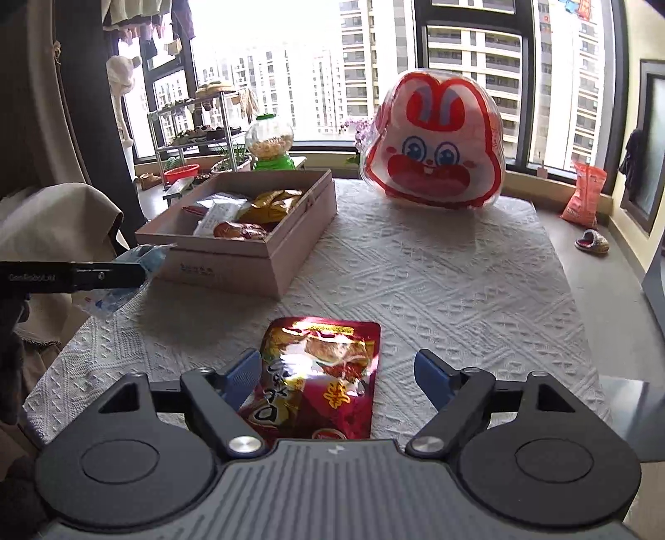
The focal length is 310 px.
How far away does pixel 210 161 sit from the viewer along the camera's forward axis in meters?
2.469

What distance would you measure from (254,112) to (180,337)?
7.620 feet

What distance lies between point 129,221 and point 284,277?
3.434 ft

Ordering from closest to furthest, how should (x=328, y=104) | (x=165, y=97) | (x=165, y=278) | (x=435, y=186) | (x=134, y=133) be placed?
(x=165, y=278), (x=435, y=186), (x=328, y=104), (x=165, y=97), (x=134, y=133)

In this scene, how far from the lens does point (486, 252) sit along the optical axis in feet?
1.142

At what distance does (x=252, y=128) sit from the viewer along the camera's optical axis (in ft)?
1.563

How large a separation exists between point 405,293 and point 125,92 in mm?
1731

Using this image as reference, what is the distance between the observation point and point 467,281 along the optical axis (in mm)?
308

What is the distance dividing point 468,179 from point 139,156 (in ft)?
12.926

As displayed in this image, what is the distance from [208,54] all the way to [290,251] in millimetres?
2786

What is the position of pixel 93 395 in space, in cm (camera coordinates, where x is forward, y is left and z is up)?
(21.4, 23.2, -11.0)

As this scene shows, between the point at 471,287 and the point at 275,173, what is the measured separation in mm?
313

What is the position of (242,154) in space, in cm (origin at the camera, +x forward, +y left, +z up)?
(224.1, 74.6, 100.2)

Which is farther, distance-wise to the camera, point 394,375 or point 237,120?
point 237,120

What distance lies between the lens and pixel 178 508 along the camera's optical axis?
0.036 meters

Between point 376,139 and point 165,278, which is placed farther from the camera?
point 376,139

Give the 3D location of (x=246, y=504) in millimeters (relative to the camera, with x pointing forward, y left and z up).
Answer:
(40, 15, -37)

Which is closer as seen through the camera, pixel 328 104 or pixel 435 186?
pixel 435 186

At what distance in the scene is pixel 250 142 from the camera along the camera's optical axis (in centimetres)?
48.7

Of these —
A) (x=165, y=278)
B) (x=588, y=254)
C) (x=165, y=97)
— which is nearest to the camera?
(x=165, y=278)

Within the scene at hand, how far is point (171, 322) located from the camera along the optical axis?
293mm

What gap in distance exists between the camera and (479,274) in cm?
31.5

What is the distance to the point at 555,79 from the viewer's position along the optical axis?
1.264m
